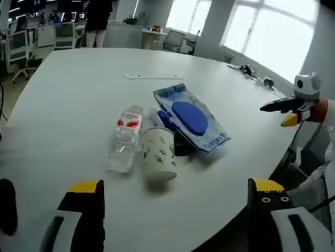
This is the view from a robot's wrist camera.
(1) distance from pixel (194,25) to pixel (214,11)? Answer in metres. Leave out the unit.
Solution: 0.81
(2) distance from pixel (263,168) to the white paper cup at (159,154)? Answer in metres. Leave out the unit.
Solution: 0.31
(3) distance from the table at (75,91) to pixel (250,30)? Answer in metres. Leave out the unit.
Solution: 2.94
